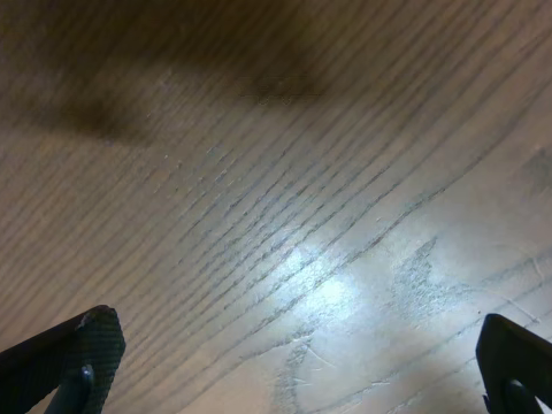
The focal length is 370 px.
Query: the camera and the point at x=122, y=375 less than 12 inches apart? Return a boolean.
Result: true
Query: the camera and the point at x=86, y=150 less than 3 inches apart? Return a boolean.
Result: false
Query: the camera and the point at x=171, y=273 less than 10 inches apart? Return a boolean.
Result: true
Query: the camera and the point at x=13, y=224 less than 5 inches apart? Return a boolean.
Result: false
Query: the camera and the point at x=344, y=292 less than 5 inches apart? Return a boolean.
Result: false
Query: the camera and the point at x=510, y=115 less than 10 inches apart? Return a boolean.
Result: true
